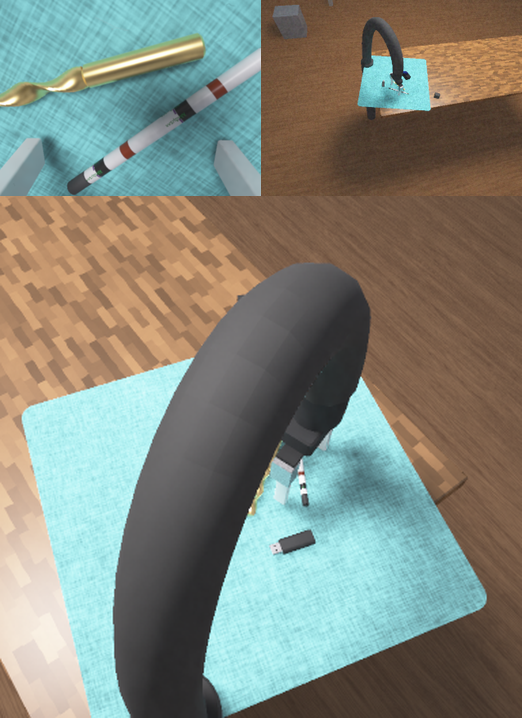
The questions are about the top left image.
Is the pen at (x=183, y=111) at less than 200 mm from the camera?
Yep

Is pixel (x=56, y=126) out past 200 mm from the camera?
Nope

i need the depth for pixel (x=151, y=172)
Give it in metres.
0.119 m

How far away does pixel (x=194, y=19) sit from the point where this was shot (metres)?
0.092 m

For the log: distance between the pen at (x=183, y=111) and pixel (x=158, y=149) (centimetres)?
2.8 cm

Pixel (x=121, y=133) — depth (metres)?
0.112 m

